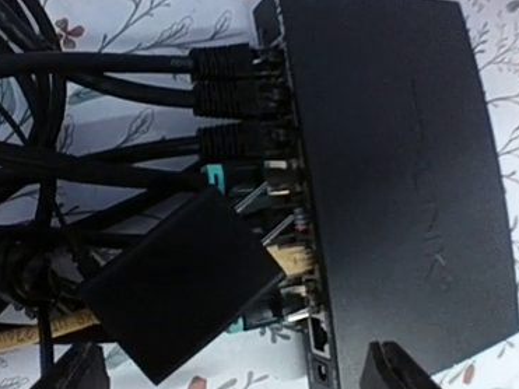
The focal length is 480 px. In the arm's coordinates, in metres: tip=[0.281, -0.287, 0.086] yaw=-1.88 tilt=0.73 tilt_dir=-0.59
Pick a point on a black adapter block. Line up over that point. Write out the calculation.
Black adapter block: at (171, 293)
Spot straight below the gripper: (211, 343)
Offset right in the picture ≈ -0.011 m
Offset up in the picture ≈ 0.014 m
Picture right, in the arm's axes = (cos(yaw), sin(yaw)) = (cos(-1.88), sin(-1.88)) = (-0.304, -0.953)
Picture up, in the arm's axes = (-sin(yaw), cos(yaw)) = (0.953, -0.304)
Move = offset right × picture right + offset up × picture up = -0.011 × (-0.304, -0.953) + 0.014 × (0.953, -0.304) = (0.017, 0.006) m
New position = tip + move = (0.281, -0.287) + (0.017, 0.006) = (0.298, -0.281) m
Length of the move = √(0.017² + 0.006²) = 0.018 m
Lined up to begin with (within 0.02 m)? 0.018 < 0.02, so yes
